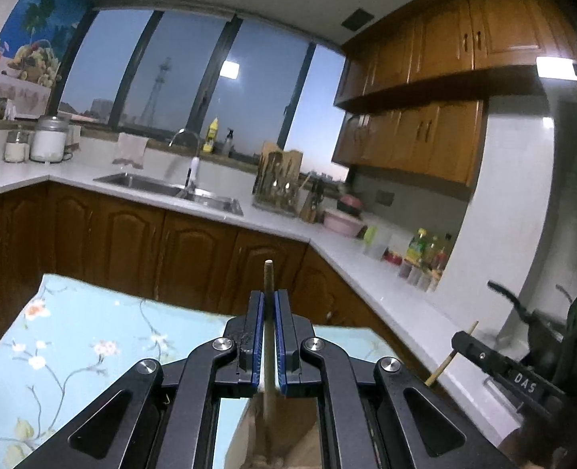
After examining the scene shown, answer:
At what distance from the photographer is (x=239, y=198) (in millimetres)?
1624

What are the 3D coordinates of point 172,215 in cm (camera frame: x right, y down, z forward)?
(-52.5, -8.7, 103.9)

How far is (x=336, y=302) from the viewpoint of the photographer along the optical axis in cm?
90.6

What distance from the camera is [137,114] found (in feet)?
4.633

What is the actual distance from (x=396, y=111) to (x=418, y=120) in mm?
222

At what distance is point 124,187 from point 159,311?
882 millimetres

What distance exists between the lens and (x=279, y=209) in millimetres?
1564

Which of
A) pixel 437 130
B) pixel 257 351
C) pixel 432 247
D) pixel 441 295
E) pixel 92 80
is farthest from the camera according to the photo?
pixel 92 80

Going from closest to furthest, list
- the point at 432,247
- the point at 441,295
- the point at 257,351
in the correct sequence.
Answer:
1. the point at 257,351
2. the point at 441,295
3. the point at 432,247

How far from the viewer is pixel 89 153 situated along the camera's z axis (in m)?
1.236

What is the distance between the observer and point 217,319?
0.462 meters

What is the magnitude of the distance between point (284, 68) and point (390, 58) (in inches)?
35.60

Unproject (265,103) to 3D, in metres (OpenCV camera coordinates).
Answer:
(-0.158, -0.991, 1.676)

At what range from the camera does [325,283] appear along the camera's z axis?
1.018 m

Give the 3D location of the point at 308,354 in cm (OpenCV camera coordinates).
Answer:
(0.7, 3.9, 7.3)

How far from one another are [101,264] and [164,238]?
1.312ft

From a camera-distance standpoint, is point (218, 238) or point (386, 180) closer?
point (218, 238)

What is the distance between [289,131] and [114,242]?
4.669ft

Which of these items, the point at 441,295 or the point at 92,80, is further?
the point at 92,80

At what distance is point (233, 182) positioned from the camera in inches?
62.52

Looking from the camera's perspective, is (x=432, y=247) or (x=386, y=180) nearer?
(x=432, y=247)

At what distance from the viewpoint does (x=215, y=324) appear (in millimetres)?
444

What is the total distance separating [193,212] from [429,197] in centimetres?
124.4
